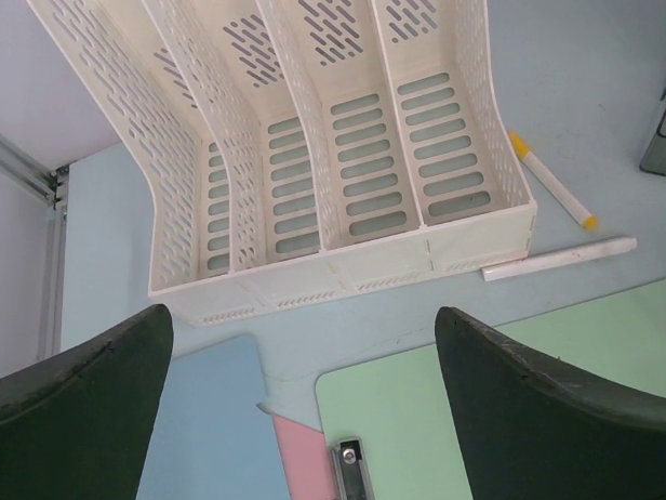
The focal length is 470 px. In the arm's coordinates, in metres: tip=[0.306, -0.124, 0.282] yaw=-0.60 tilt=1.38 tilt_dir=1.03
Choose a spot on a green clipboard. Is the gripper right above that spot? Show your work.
Green clipboard: at (638, 336)
Going straight down, the gripper lands at: (405, 432)
Gap right in the picture: about 0.185 m
Gap up in the picture: about 0.061 m
Picture right, in the arm's axes = (cos(yaw), sin(yaw)) = (cos(-0.60), sin(-0.60)) = (0.825, -0.565)
Picture up, in the arm's axes = (-sin(yaw), cos(yaw)) = (0.565, 0.825)
Move = gap right * picture right + gap up * picture up = 0.185 * (0.825, -0.565) + 0.061 * (0.565, 0.825) = (0.187, -0.054) m
New position = tip + move = (0.306, -0.124) + (0.187, -0.054) = (0.493, -0.178) m
Length of the move = sqrt(0.187^2 + (-0.054)^2) = 0.195 m
Lined up (within 0.02 m)? 0.195 >= 0.02, so no
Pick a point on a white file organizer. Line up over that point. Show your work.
White file organizer: at (301, 110)
Going straight down, the gripper lands at: (405, 432)
Gap right in the picture: about -0.050 m
Gap up in the picture: about 0.255 m
Picture right, in the arm's axes = (cos(yaw), sin(yaw)) = (cos(-0.60), sin(-0.60)) = (0.825, -0.565)
Picture up, in the arm's axes = (-sin(yaw), cos(yaw)) = (0.565, 0.825)
Move = gap right * picture right + gap up * picture up = -0.050 * (0.825, -0.565) + 0.255 * (0.565, 0.825) = (0.103, 0.239) m
New position = tip + move = (0.306, -0.124) + (0.103, 0.239) = (0.409, 0.115) m
Length of the move = sqrt(0.103^2 + 0.239^2) = 0.260 m
Lined up before moving (within 0.02 m)? 0.260 >= 0.02, so no
